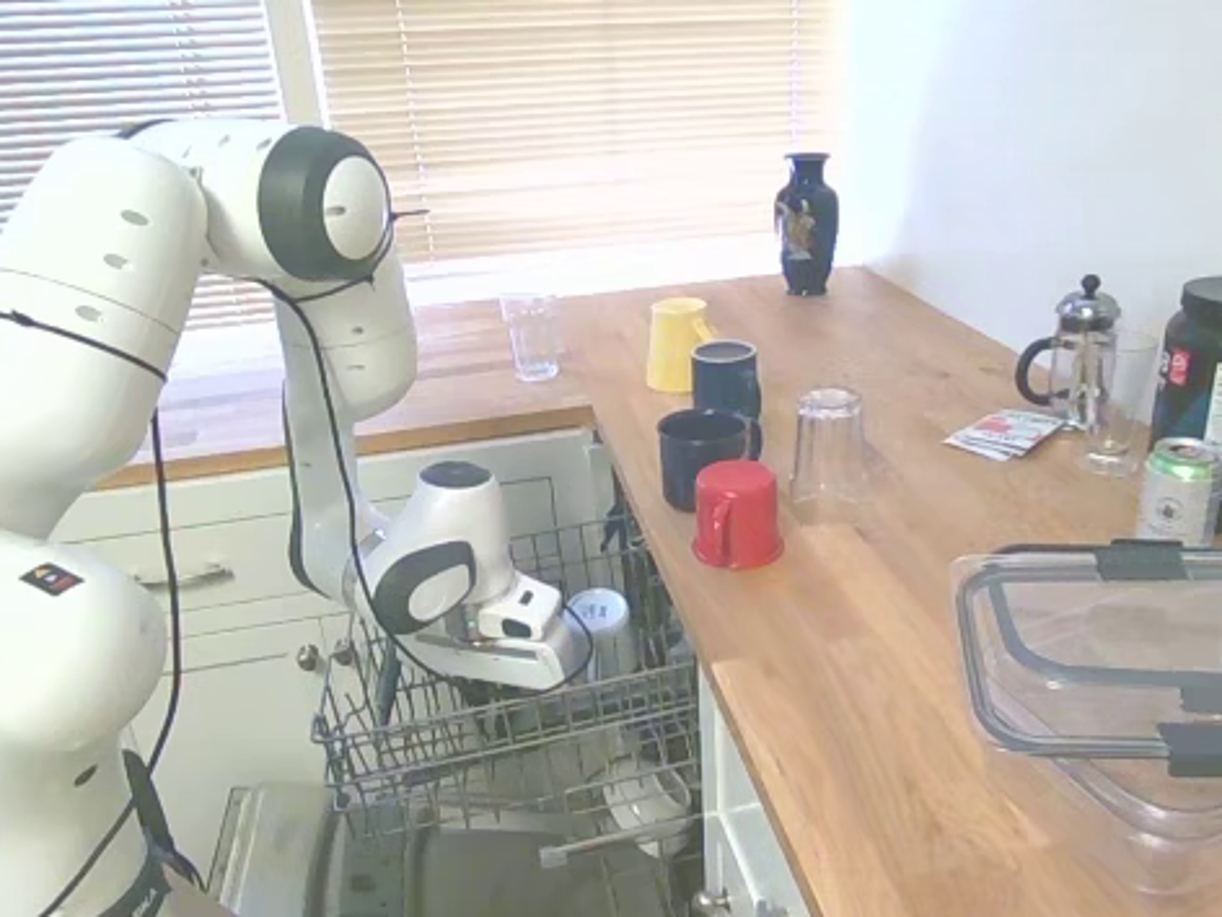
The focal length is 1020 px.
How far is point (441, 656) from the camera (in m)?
1.094
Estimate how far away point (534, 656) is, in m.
1.060
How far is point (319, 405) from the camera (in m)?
0.845
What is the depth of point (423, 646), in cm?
109.5
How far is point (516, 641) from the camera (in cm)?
104.0
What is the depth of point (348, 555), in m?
0.937
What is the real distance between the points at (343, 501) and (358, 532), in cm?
3.8
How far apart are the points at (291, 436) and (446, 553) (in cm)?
17.3
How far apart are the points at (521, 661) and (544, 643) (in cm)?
4.7
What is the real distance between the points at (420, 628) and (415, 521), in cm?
9.8
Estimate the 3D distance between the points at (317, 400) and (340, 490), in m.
0.144
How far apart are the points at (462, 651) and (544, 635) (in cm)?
10.5
